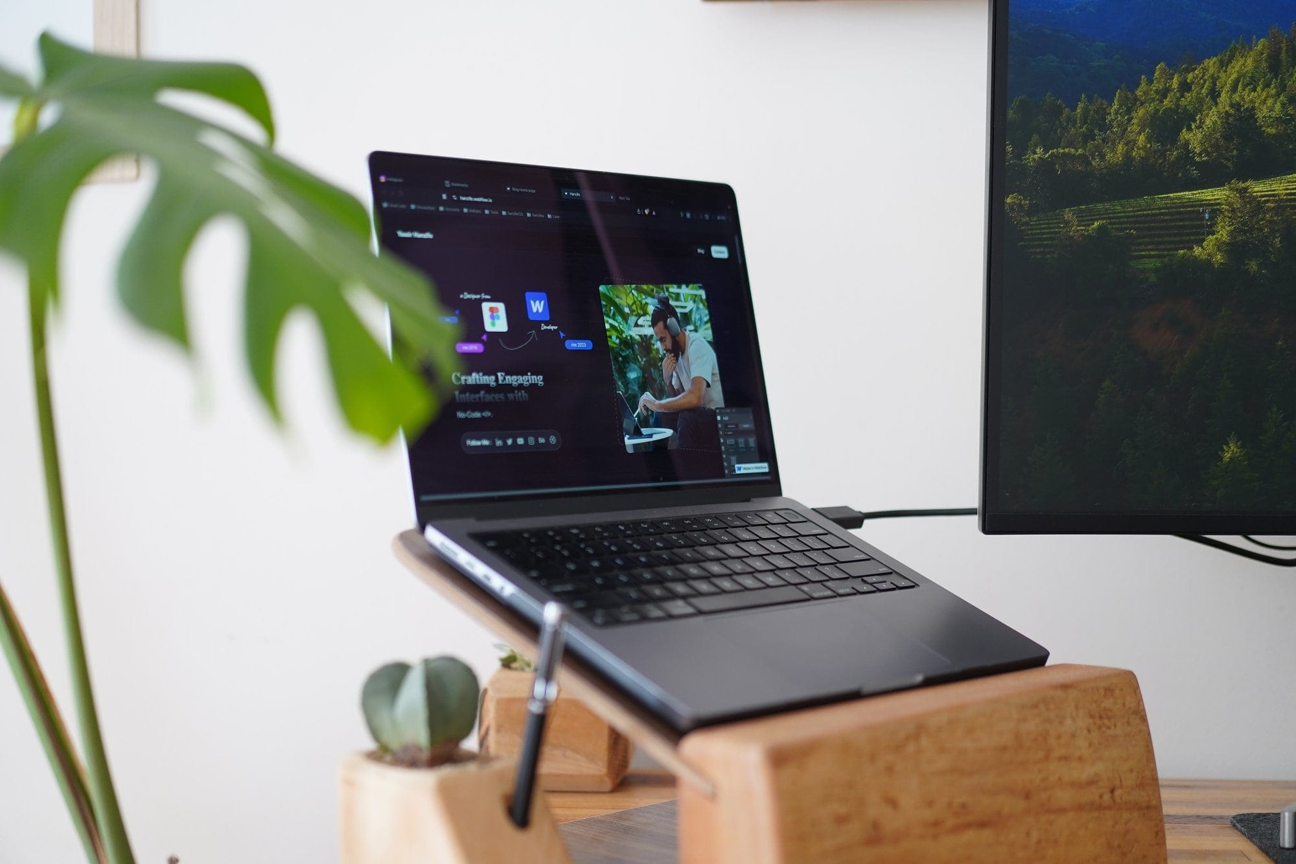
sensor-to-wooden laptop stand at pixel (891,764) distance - 0.667 m
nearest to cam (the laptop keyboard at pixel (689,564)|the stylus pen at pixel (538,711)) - The stylus pen
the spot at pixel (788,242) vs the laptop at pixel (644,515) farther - The spot at pixel (788,242)
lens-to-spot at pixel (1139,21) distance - 0.928 m
